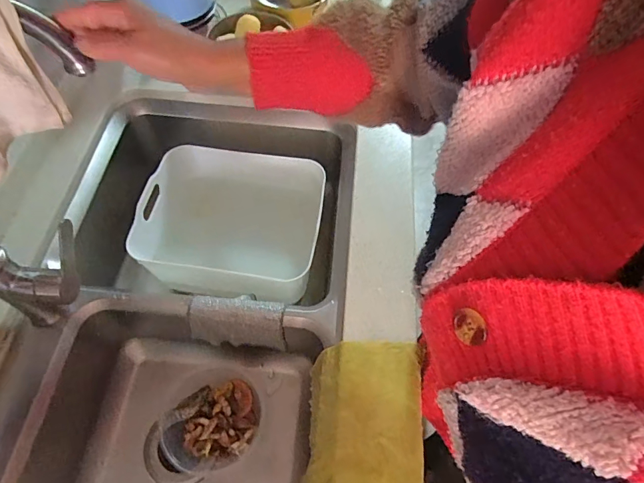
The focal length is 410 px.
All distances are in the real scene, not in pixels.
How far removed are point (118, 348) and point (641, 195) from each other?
0.710 metres

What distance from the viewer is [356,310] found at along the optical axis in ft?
1.795

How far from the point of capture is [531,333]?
9.01 inches

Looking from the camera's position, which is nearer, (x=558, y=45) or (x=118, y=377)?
(x=558, y=45)

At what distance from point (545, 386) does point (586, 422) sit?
0.025 metres

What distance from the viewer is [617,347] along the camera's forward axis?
0.641 feet

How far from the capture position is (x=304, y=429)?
62.2 centimetres

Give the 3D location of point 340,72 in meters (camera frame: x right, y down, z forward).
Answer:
(0.017, -0.161, 0.390)

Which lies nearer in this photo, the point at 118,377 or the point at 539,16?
the point at 539,16

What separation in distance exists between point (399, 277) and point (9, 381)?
537 mm

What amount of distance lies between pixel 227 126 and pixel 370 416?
569mm

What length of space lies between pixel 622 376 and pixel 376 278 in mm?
385

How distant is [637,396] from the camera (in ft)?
0.633

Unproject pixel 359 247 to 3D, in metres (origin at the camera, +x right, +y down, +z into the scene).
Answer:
(0.055, 0.009, 0.595)

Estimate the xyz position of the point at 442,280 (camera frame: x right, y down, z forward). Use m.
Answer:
(0.082, 0.026, 0.278)

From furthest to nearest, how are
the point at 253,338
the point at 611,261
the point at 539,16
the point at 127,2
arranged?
the point at 253,338 → the point at 127,2 → the point at 539,16 → the point at 611,261

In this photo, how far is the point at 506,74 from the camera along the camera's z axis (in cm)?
24.3

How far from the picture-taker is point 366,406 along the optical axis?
48.6 centimetres

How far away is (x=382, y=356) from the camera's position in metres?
0.514

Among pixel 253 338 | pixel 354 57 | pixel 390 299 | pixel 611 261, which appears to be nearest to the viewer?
pixel 611 261

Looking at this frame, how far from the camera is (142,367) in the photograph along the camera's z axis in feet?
2.215

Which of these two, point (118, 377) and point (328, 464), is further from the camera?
point (118, 377)

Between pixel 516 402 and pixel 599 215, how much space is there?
110 millimetres
